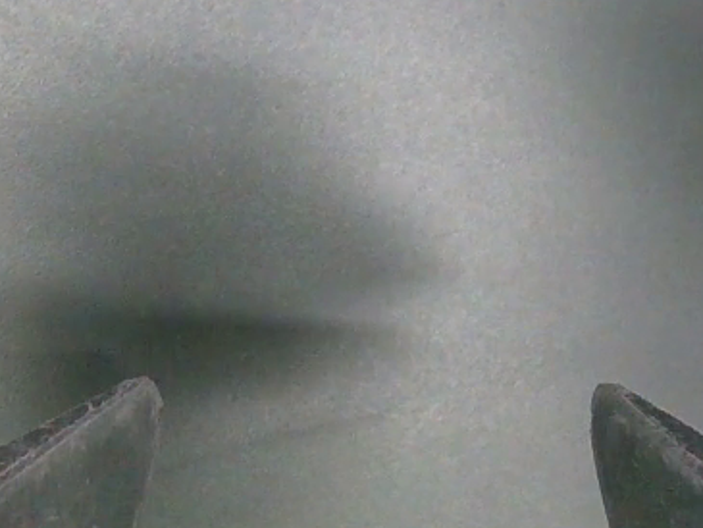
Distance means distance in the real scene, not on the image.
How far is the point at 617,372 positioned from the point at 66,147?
152mm

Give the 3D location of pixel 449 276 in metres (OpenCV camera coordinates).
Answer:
(0.025, 0.003, 0.187)

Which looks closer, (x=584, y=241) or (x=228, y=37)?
(x=228, y=37)

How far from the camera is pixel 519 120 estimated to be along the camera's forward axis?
0.603 feet

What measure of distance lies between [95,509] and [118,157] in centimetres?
7.4

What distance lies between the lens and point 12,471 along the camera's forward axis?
3.93 inches

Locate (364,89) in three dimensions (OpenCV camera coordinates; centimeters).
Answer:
(0.3, -3.9, 17.2)

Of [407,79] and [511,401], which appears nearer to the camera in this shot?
[407,79]

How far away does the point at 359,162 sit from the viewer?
175 millimetres

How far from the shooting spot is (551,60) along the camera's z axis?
18.3 centimetres

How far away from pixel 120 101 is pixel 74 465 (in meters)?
0.08

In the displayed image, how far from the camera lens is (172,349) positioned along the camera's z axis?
0.17m

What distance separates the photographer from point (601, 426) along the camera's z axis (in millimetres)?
138

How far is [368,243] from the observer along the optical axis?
180mm

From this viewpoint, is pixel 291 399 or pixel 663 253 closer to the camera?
pixel 291 399

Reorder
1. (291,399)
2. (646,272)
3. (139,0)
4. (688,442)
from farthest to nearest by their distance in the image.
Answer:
(646,272)
(291,399)
(139,0)
(688,442)

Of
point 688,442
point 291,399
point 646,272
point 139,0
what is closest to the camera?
point 688,442

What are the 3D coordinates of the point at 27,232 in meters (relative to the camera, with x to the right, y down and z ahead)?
(-0.066, -0.006, 0.159)

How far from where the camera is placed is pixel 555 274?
0.20 m

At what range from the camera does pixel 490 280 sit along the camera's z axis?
0.19 meters

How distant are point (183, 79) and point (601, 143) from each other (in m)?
0.10

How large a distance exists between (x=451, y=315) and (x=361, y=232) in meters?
0.03

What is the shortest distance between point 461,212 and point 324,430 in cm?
6.4
